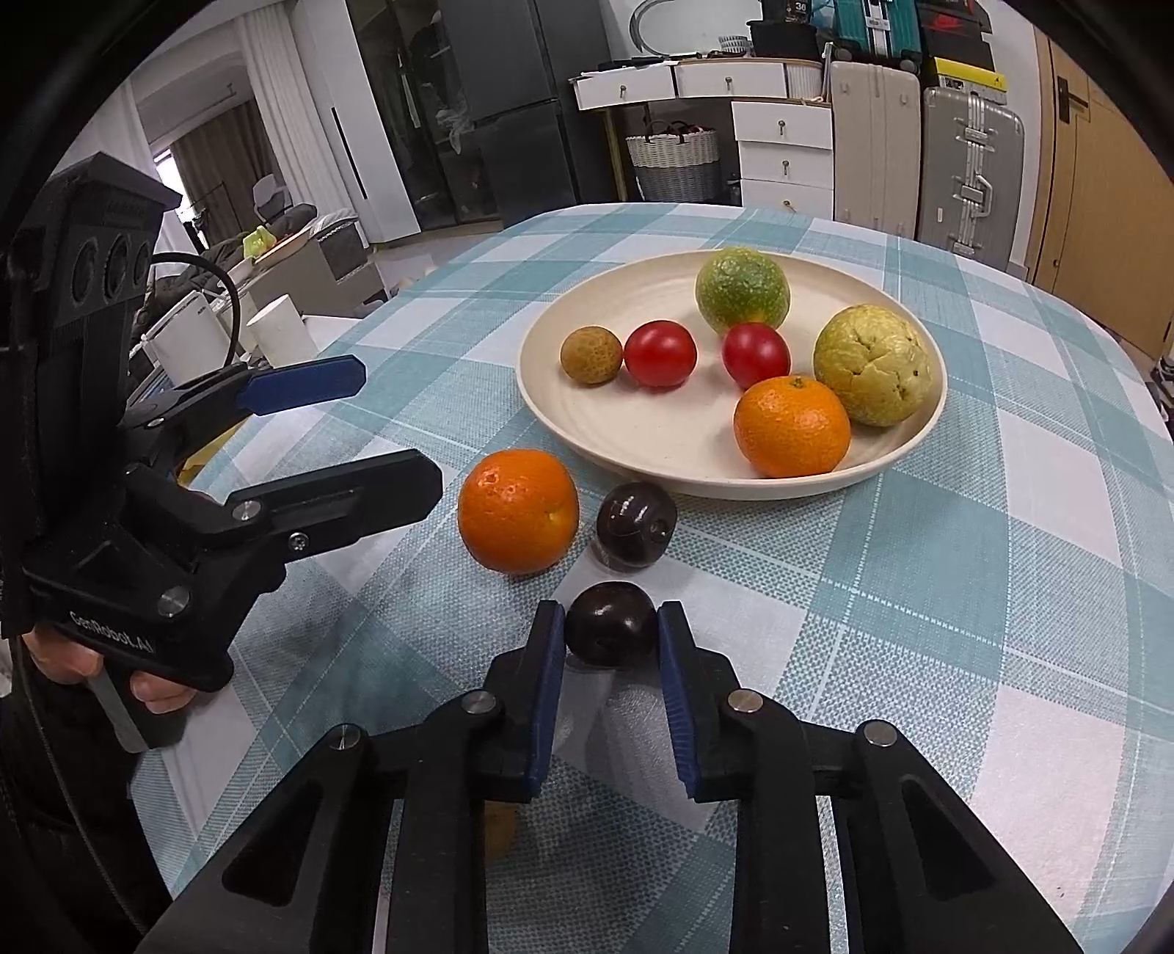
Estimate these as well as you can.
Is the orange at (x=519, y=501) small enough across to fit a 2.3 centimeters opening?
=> no
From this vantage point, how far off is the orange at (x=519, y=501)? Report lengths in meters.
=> 0.129 meters
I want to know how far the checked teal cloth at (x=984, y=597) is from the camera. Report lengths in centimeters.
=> 11.1 centimeters
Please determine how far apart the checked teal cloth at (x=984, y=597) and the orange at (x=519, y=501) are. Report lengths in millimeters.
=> 158 millimeters
